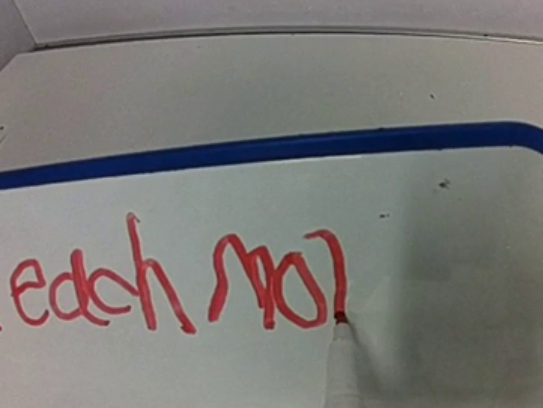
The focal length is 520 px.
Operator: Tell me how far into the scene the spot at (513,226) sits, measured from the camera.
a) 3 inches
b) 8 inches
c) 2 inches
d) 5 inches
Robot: d) 5 inches
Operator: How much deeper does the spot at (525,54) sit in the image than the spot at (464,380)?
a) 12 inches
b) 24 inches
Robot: a) 12 inches
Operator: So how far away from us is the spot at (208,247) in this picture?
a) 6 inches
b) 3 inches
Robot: a) 6 inches
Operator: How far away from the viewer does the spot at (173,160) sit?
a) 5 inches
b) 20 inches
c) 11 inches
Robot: a) 5 inches
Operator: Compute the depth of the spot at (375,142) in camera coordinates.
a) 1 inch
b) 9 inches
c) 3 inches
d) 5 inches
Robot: d) 5 inches
